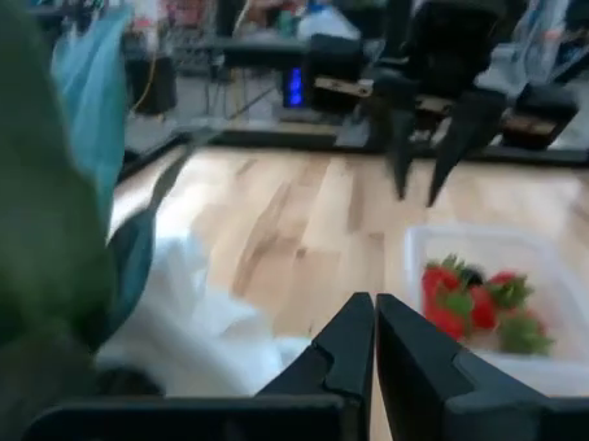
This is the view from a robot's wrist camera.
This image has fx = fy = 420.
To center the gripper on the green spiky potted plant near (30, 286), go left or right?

Left

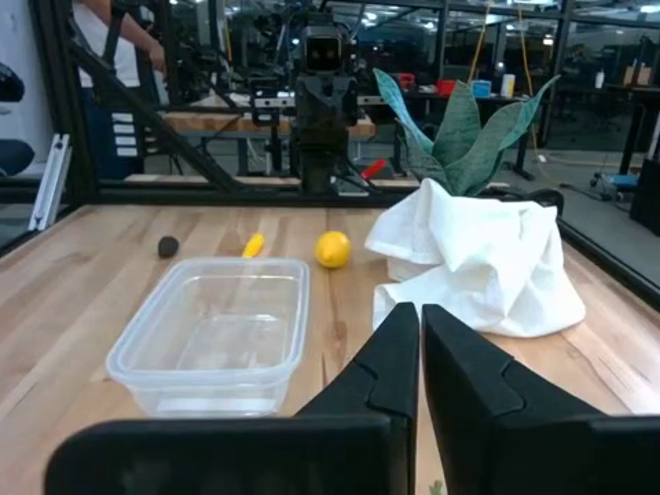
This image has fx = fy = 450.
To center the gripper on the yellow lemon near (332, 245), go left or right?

Left

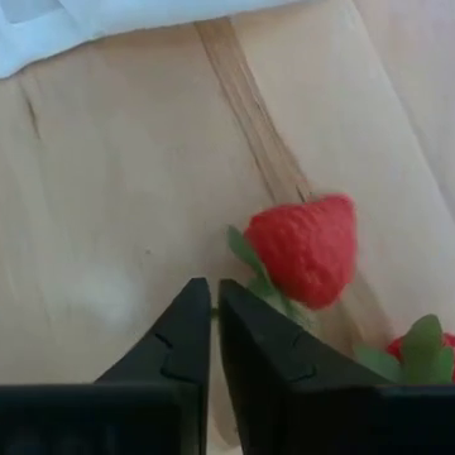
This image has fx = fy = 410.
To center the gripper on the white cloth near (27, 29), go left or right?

Left

